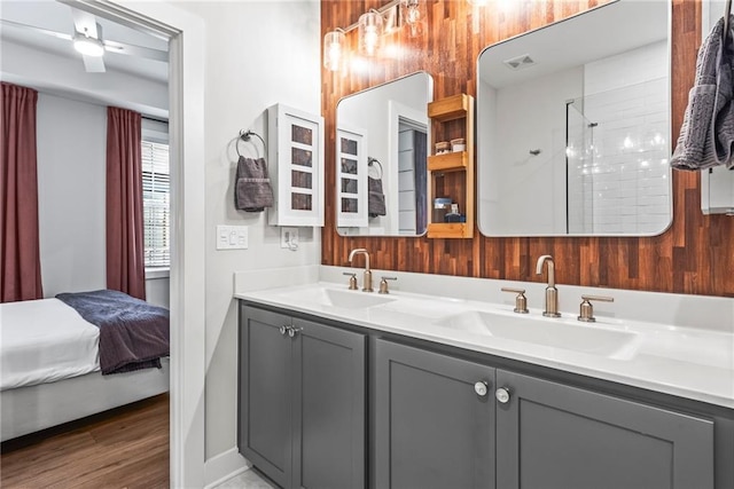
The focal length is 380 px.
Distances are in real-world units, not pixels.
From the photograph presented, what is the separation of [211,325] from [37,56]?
332 cm

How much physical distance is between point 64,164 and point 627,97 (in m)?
4.68

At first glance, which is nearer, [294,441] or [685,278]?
[685,278]

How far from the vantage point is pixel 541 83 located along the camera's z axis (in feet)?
4.94

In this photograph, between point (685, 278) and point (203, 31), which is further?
point (203, 31)

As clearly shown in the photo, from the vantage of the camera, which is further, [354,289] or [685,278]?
[354,289]

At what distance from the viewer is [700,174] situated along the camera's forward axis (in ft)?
3.87

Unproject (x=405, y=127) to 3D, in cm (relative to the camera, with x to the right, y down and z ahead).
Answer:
(20, -59, 195)

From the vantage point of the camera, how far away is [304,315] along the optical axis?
60.6 inches

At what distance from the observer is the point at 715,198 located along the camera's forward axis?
41.1 inches

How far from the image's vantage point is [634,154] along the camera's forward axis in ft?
4.27

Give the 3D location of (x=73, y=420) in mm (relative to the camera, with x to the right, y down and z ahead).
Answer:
(-1885, 1136, 2461)

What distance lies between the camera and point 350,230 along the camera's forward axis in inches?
87.1

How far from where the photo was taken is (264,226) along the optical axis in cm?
205

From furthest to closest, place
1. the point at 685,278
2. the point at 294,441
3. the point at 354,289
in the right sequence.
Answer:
1. the point at 354,289
2. the point at 294,441
3. the point at 685,278

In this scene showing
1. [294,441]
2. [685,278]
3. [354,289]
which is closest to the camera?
[685,278]

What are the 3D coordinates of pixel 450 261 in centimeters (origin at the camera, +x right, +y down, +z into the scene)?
(39, 8, 179)

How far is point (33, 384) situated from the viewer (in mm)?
2174

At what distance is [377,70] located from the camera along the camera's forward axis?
210 centimetres

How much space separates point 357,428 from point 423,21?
1864 mm

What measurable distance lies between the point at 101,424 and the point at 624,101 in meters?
3.32

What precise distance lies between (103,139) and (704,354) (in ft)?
16.4

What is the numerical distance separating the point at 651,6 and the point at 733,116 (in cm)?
62
